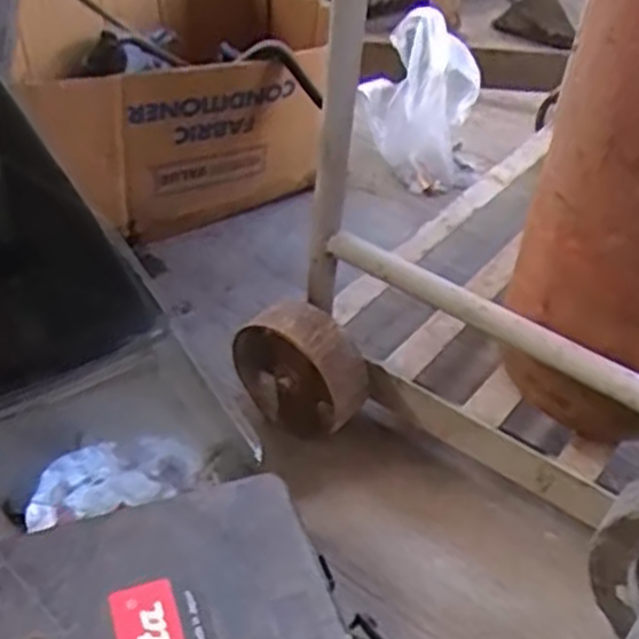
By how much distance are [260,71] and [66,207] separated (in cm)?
50.5

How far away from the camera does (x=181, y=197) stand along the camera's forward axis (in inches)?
40.50

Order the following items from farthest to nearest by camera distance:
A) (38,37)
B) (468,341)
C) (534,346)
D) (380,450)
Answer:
(38,37) → (468,341) → (380,450) → (534,346)

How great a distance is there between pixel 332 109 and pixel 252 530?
0.349 metres

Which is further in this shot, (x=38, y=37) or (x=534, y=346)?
(x=38, y=37)

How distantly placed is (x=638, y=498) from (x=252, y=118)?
0.612m

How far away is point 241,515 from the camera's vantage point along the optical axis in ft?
2.273

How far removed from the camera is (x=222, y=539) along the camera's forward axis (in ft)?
2.211

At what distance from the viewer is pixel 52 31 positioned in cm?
114.8

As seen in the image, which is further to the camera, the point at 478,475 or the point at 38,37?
the point at 38,37

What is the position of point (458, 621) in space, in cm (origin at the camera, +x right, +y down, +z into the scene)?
(12.3, 26.6, 73.0)

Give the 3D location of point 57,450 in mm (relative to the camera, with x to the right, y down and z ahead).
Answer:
(-244, 122, 776)

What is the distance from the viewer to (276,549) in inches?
26.52

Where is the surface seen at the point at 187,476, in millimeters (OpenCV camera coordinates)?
(-123, 146, 772)

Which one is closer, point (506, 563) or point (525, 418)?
point (506, 563)

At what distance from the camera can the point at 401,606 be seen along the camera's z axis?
72.8 cm

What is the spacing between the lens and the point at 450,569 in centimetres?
77.0

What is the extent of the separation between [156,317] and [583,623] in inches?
18.19

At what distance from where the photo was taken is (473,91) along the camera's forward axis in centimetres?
114.4

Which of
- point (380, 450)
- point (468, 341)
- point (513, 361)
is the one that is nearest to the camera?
point (513, 361)

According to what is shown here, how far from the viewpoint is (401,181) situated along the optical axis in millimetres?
1178

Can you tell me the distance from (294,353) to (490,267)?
0.262 m

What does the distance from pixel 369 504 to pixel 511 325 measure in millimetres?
240
